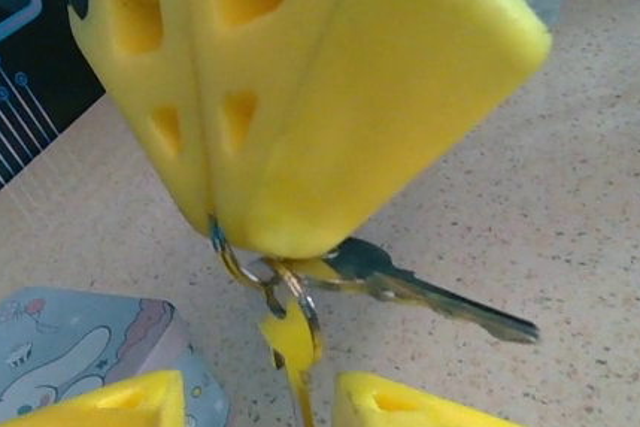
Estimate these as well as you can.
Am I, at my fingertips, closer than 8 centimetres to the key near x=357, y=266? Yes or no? Yes
